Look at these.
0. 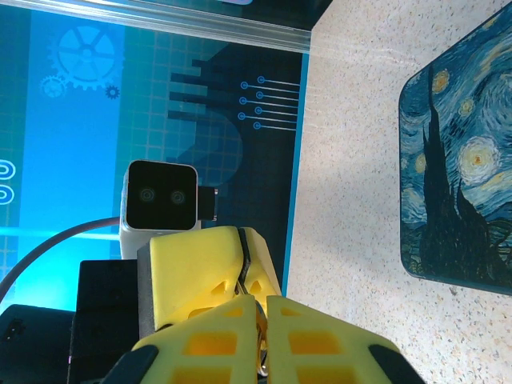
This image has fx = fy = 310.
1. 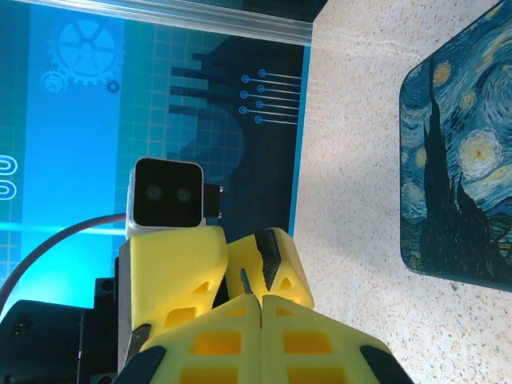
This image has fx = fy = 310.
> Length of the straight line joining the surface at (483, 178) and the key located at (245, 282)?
About 11.9 cm.
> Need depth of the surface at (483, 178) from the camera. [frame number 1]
About 14.3 cm.
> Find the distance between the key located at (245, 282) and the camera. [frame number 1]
About 13.5 cm.
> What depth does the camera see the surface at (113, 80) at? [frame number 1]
About 69.4 cm.
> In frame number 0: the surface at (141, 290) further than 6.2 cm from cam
Yes.
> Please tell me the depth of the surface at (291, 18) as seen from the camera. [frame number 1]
About 70.6 cm.
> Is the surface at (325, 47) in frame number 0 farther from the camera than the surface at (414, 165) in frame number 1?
Yes.
